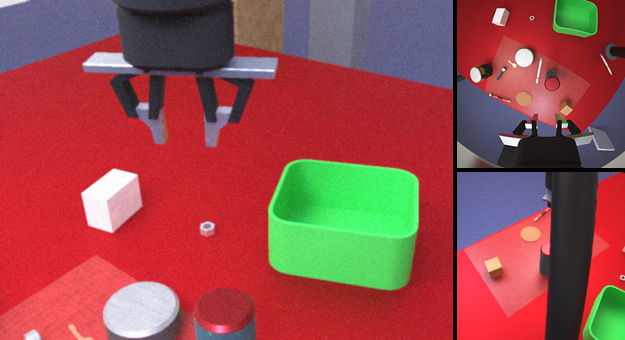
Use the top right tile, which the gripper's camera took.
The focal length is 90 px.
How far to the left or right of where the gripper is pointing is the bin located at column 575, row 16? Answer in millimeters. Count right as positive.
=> 137
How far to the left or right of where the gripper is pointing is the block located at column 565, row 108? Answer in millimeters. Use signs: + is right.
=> 97
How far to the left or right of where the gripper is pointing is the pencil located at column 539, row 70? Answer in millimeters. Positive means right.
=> -32
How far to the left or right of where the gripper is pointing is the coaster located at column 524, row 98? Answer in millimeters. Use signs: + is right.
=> -115
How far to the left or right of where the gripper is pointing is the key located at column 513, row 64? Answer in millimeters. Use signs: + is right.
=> -153
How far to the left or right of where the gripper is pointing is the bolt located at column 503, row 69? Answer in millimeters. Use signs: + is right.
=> -202
